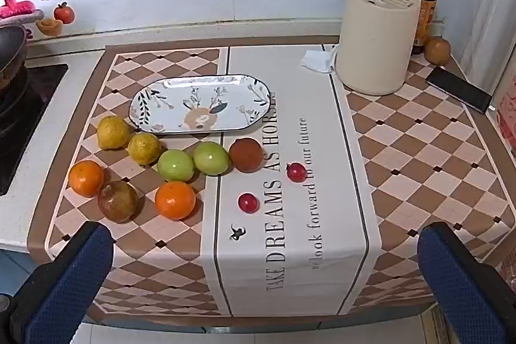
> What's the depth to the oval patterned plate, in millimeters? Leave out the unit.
734
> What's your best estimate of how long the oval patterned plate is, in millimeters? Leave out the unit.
283
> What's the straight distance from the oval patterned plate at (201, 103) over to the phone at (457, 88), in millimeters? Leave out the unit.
569
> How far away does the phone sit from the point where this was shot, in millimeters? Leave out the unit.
756
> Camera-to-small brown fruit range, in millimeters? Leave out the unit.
805
